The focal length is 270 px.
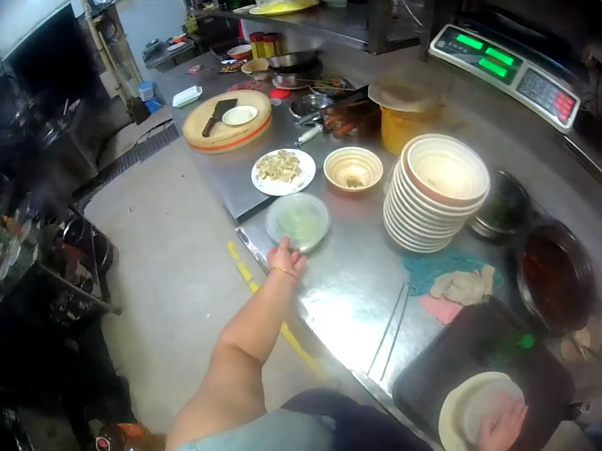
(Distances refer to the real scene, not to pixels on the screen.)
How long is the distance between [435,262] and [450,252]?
0.064m

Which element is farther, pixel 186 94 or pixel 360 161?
pixel 186 94

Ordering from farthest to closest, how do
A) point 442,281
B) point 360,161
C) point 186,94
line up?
point 186,94 → point 360,161 → point 442,281

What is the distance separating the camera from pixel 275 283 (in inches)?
20.40

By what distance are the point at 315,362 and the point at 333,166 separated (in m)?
0.965

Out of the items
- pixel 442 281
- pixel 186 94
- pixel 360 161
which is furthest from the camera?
pixel 186 94

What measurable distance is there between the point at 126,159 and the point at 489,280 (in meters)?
3.150

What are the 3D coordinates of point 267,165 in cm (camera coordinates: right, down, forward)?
(-11.6, -20.7, 90.2)

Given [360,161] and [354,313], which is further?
[360,161]

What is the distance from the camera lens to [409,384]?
52.3 centimetres

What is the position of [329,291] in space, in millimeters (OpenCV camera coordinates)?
(75, 176, 693)

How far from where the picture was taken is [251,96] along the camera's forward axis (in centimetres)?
107.9

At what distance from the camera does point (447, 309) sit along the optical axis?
2.021ft

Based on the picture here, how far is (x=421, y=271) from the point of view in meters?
0.677

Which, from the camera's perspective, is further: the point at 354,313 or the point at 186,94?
the point at 186,94

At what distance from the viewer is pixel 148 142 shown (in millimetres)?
2539

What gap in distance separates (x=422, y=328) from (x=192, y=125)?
112.3 cm

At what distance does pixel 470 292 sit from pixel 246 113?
1.017 meters

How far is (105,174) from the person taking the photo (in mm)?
2362

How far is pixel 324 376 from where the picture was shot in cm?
120.1

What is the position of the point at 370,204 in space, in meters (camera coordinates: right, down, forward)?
(0.216, -0.064, 0.819)

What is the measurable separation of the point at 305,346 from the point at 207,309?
2.050 feet

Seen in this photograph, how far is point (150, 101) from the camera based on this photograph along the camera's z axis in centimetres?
274.9
